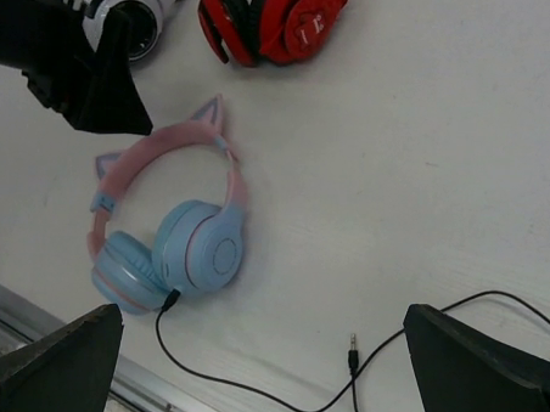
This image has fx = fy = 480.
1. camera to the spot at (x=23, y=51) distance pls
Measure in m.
0.360 metres.
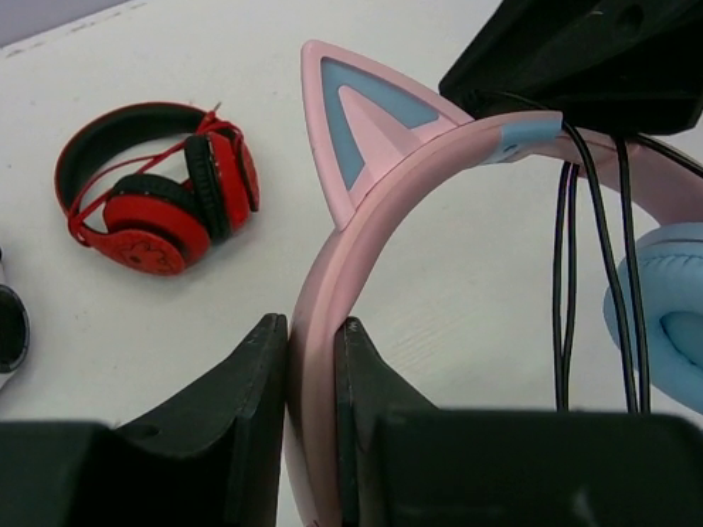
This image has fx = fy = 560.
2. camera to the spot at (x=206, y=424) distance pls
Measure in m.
0.076 metres.
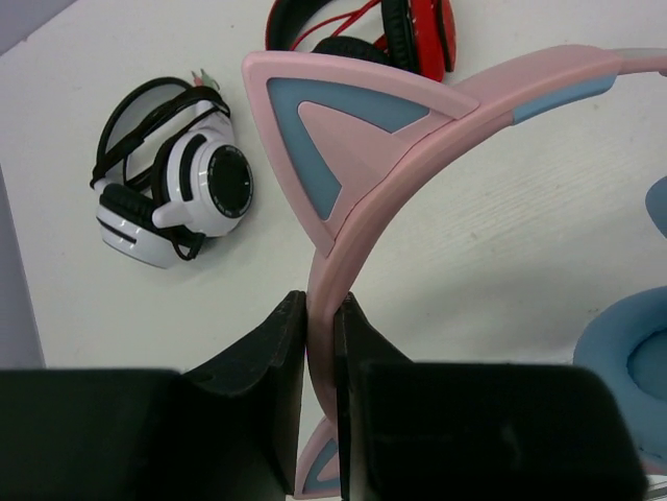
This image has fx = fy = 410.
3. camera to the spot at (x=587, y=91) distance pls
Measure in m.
0.089 metres.
